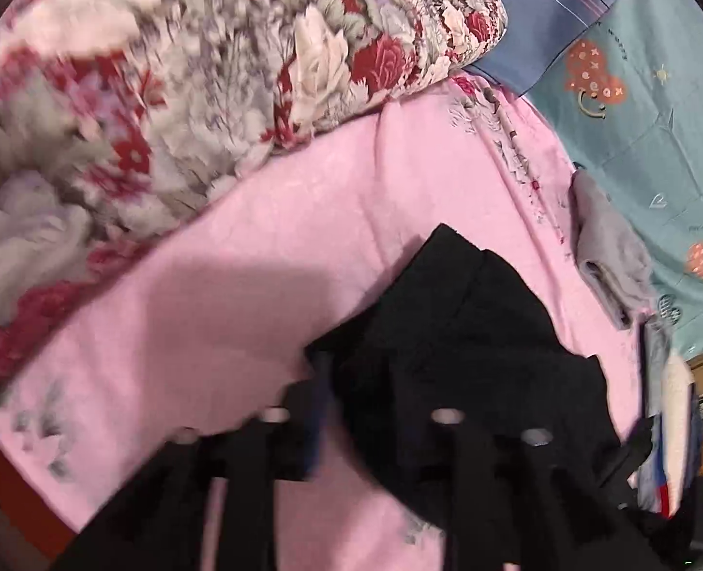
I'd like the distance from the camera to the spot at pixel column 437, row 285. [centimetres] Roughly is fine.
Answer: 16 cm
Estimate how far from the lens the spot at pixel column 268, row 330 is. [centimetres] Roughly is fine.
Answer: 14 cm
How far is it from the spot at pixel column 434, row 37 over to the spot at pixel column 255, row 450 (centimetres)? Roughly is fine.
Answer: 36 cm
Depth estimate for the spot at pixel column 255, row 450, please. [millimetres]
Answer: 63 mm
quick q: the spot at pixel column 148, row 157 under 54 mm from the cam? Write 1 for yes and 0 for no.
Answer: 0
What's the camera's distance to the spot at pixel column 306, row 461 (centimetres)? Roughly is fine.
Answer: 7 cm
